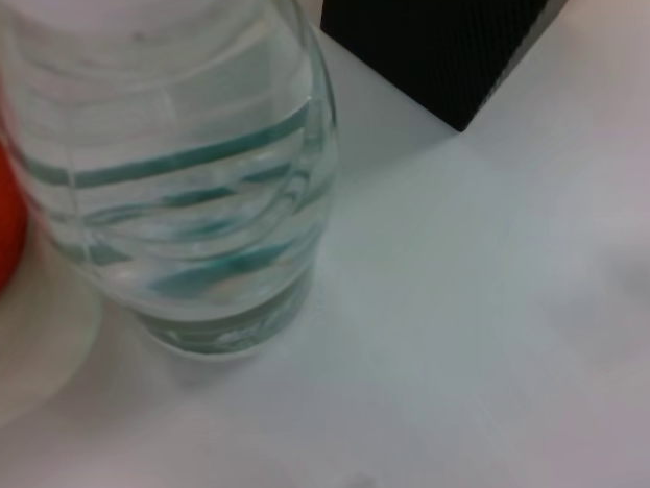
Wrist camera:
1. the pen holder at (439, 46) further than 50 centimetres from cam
no
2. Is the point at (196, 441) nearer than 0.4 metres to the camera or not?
yes
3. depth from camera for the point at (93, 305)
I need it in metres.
0.212 metres
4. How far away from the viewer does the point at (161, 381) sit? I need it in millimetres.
208 millimetres
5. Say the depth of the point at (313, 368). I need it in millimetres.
213 millimetres
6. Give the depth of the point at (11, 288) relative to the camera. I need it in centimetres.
20.8 centimetres
